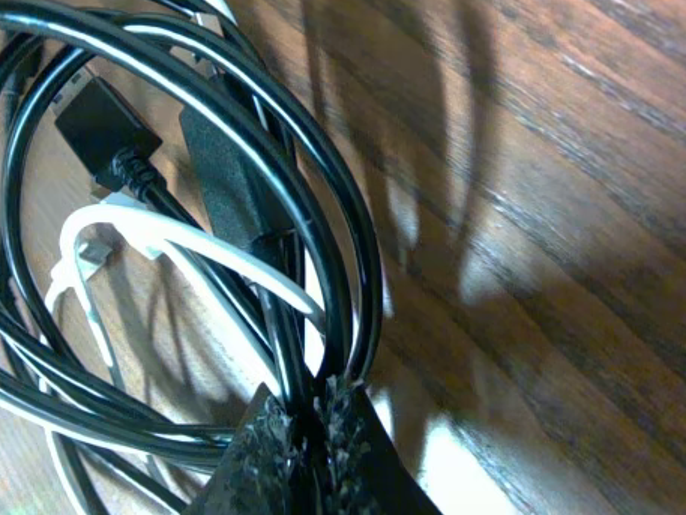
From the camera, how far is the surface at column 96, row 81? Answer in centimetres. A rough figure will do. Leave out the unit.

11

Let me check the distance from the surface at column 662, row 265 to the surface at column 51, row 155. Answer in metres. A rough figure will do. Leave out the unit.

0.17

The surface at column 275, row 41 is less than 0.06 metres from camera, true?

no

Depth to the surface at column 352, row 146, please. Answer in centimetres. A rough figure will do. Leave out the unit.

10

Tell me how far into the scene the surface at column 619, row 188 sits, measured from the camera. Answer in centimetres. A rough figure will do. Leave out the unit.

8

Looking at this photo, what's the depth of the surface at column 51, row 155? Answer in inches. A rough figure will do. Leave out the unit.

6

